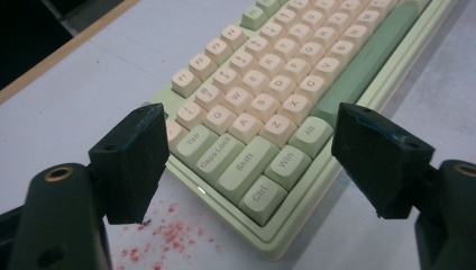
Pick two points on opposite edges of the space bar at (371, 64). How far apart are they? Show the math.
True size: about 1.7 cm
Endpoints: (358, 55), (379, 71)
Size in the image = sqrt((379 - 358)^2 + (71 - 55)^2) = 26 px
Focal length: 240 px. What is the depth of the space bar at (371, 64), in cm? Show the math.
Distance from the camera = focal length * true size / size in the image = 240 * 1.7 / 26 = 15.7 cm
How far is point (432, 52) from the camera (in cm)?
18.1
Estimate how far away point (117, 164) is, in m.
0.073
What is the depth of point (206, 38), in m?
0.276
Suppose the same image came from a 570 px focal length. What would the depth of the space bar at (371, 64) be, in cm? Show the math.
Distance from the camera = focal length * true size / size in the image = 570 * 1.7 / 26 = 37.3 cm
